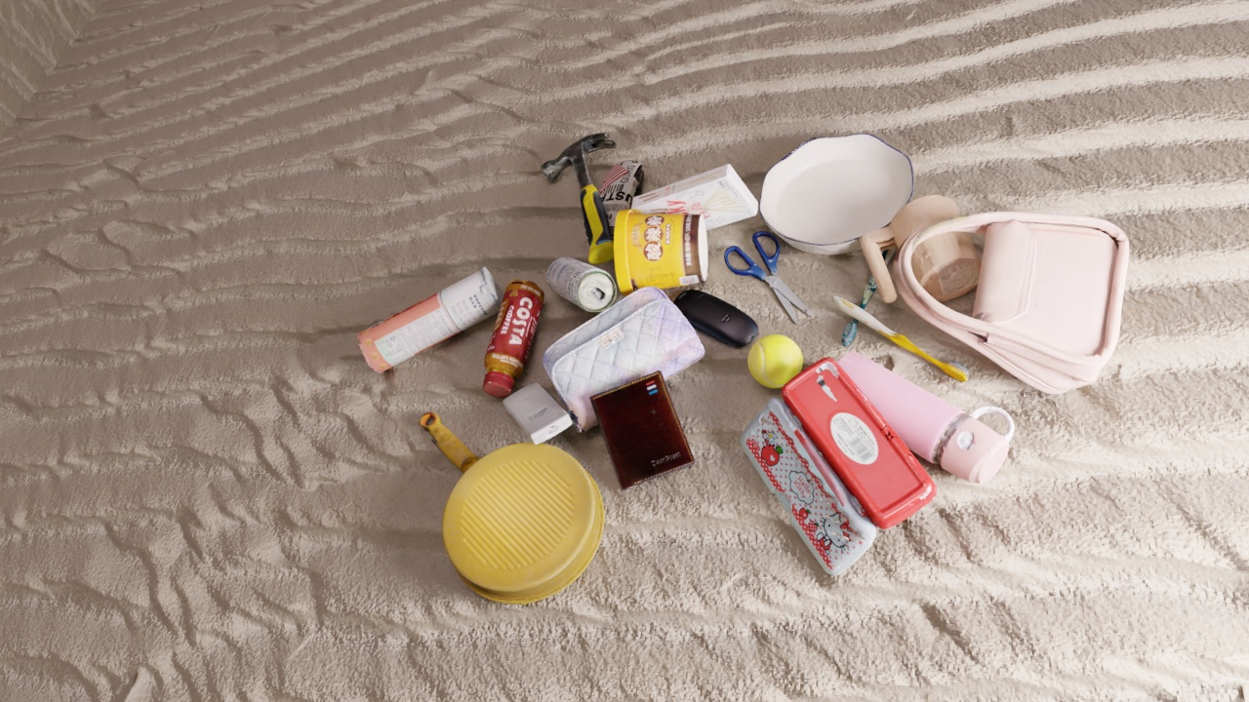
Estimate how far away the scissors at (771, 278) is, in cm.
119.6
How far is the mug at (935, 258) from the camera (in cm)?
109.3
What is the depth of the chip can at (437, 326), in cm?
132.1
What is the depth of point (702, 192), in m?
1.23
